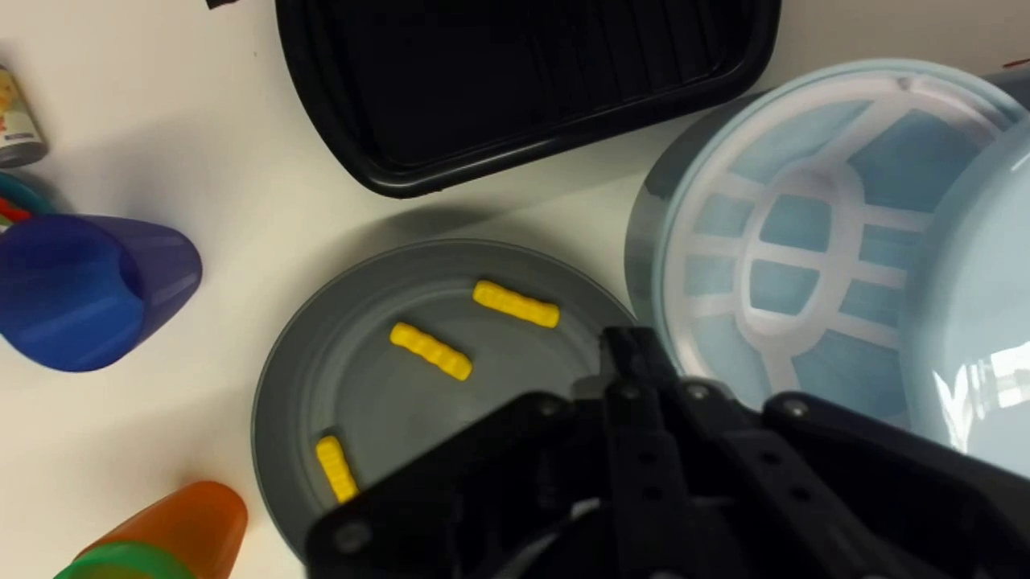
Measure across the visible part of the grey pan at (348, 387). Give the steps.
Physical size ≈ 22.4 cm
Edge pixels: (253, 457), (569, 266)
Size in pixels = √((569 − 253)² + (457 − 266)²) = 369 px
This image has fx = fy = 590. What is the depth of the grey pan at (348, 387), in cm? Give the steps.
Distance from the camera = focal length × physical size ÷ size in pixels = 590 × 22.4 ÷ 369 = 35.8 cm
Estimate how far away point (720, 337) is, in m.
0.187
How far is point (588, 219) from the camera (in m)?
0.353
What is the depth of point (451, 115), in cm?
33.6
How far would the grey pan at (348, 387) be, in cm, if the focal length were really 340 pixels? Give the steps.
Distance from the camera = focal length × physical size ÷ size in pixels = 340 × 22.4 ÷ 369 = 20.6 cm
